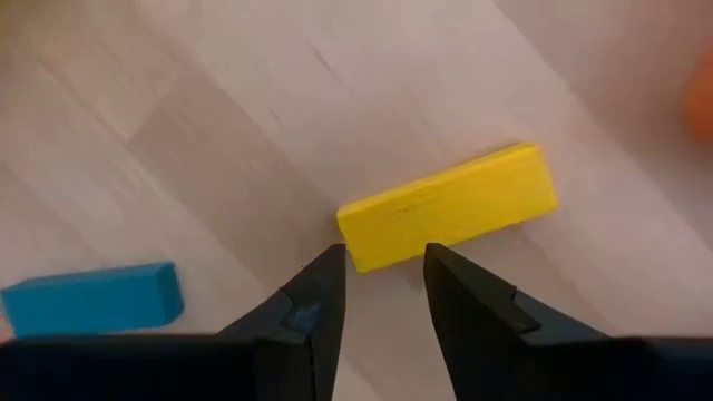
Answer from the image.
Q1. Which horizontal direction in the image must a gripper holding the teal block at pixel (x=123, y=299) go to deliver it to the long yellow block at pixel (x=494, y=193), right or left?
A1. Right

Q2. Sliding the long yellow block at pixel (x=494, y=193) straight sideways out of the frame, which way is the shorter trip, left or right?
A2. Right

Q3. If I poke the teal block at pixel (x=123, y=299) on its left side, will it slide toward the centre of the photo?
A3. Yes

